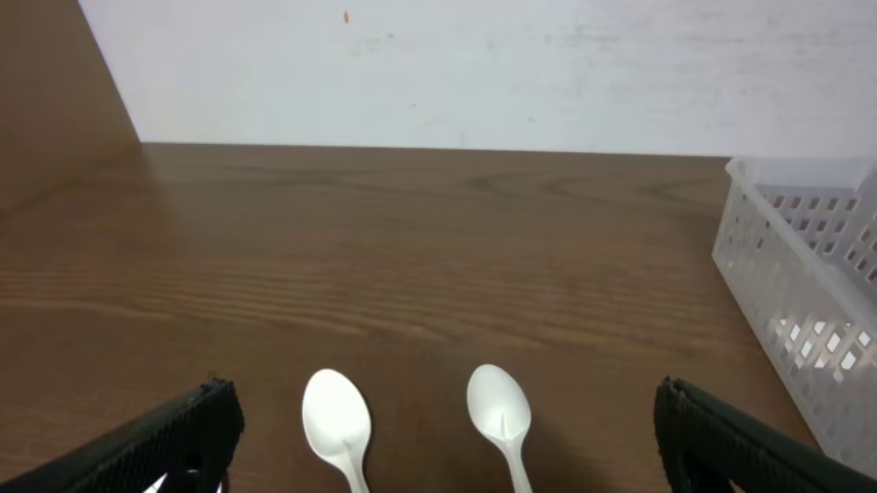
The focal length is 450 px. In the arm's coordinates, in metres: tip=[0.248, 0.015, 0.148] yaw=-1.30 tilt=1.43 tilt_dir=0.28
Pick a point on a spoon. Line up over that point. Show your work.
Spoon: at (336, 418)
Going straight down, the gripper lands: below the image
Error right in the image ≈ -0.066 m
Error up in the image ≈ 0.102 m
Image right, in the arm's axes = (cos(yaw), sin(yaw)) = (cos(-1.30), sin(-1.30)) = (0.267, -0.964)
Image up, in the arm's axes = (-sin(yaw), cos(yaw)) = (0.964, 0.267)
Move = error right · image right + error up · image up = -0.066 · (0.267, -0.964) + 0.102 · (0.964, 0.267) = (0.081, 0.091) m
Target = tip + move = (0.248, 0.015) + (0.081, 0.091) = (0.329, 0.106) m
Length of the move = √(0.081² + 0.091²) = 0.122 m
Lined up before the move (within 0.02 m)? 0.122 ≥ 0.02, so no
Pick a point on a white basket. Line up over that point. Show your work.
White basket: at (796, 241)
Going straight down, the gripper lands: below the image
Error right in the image ≈ 0.214 m
Error up in the image ≈ 0.165 m
Image right, in the arm's axes = (cos(yaw), sin(yaw)) = (cos(-1.30), sin(-1.30)) = (0.267, -0.964)
Image up, in the arm's axes = (-sin(yaw), cos(yaw)) = (0.964, 0.267)
Move = error right · image right + error up · image up = 0.214 · (0.267, -0.964) + 0.165 · (0.964, 0.267) = (0.216, -0.162) m
Target = tip + move = (0.248, 0.015) + (0.216, -0.162) = (0.464, -0.147) m
Length of the move = √(0.216² + (-0.162)²) = 0.270 m
Lined up before the move (within 0.02 m)? 0.270 ≥ 0.02, so no
